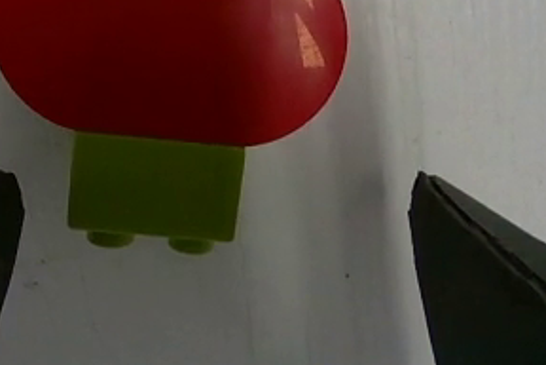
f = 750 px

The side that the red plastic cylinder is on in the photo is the left.
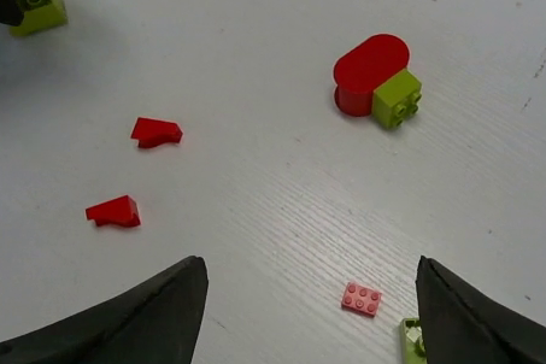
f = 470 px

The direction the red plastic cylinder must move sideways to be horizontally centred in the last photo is left.
